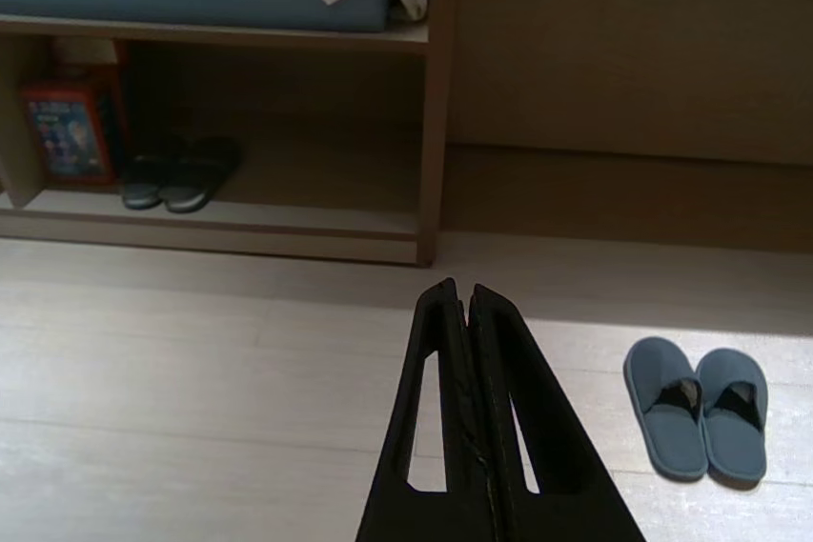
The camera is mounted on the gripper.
**Would a 0.2 m slot accommodate the slipper @ 662,381 widthwise? (yes/no)**
Yes.

